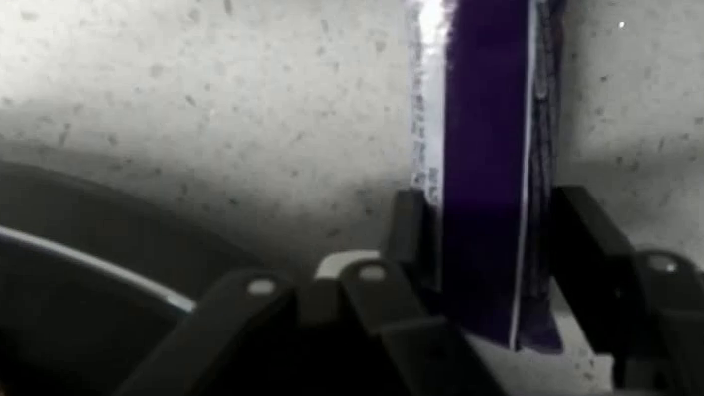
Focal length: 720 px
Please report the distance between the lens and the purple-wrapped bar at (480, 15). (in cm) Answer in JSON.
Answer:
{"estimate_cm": 14.0}
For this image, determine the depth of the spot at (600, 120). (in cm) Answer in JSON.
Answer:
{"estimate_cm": 18.1}
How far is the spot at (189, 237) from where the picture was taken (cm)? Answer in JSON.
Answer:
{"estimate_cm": 15.3}
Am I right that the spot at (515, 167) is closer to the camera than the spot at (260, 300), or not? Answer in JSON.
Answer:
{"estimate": false}
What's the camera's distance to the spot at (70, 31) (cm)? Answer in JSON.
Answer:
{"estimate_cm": 17.1}
